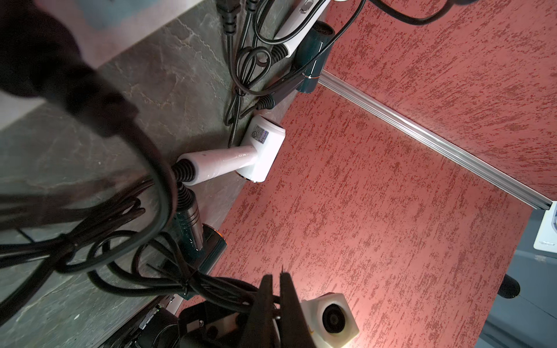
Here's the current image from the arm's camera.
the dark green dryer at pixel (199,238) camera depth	0.311 m.
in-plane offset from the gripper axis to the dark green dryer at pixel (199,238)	0.123 m left, 0.139 m down.
